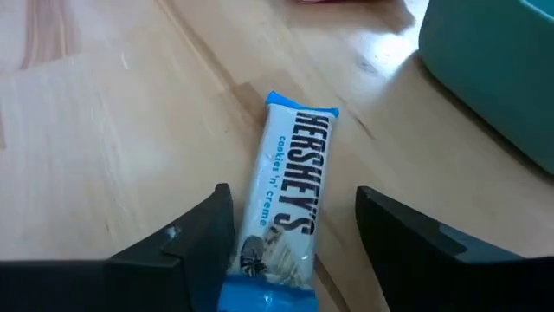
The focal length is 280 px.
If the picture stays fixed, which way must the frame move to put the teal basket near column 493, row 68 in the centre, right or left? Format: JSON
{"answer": "right"}
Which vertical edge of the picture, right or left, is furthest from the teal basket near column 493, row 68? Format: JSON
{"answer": "left"}
